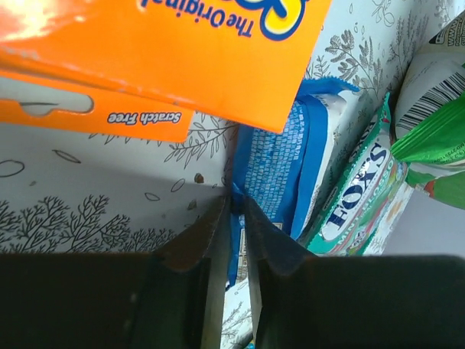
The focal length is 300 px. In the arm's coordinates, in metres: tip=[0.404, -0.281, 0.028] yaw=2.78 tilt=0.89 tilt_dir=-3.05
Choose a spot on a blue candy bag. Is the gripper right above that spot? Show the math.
Blue candy bag: at (283, 166)
Spot straight below the gripper: (236, 204)
Offset right in the image ≈ 0.011 m
Offset up in the image ≈ 0.024 m
Image right, in the arm's axes = (cos(yaw), sin(yaw)) = (cos(2.78), sin(2.78)) = (-0.935, 0.354)
Image up, in the arm's axes = (-sin(yaw), cos(yaw)) = (-0.354, -0.935)
Move = offset right × image right + offset up × image up = 0.011 × (-0.935, 0.354) + 0.024 × (-0.354, -0.935) = (-0.019, -0.019) m
Target = tip + move = (0.404, -0.281) + (-0.019, -0.019) = (0.385, -0.300) m
Length of the move = √((-0.019)² + (-0.019)²) = 0.027 m
Lined up (within 0.02 m)? 0.027 ≥ 0.02, so no
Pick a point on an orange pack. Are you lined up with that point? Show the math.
Orange pack: at (154, 44)
Spot straight below the gripper: (236, 204)
Offset right in the image ≈ -0.057 m
Offset up in the image ≈ 0.083 m
Image right, in the arm's axes = (cos(yaw), sin(yaw)) = (cos(2.78), sin(2.78)) = (-0.935, 0.354)
Image up, in the arm's axes = (-sin(yaw), cos(yaw)) = (-0.354, -0.935)
Move = offset right × image right + offset up × image up = -0.057 × (-0.935, 0.354) + 0.083 × (-0.354, -0.935) = (0.024, -0.098) m
Target = tip + move = (0.404, -0.281) + (0.024, -0.098) = (0.428, -0.379) m
Length of the move = √(0.024² + (-0.098)²) = 0.101 m
Lined up (within 0.02 m)? 0.101 ≥ 0.02, so no
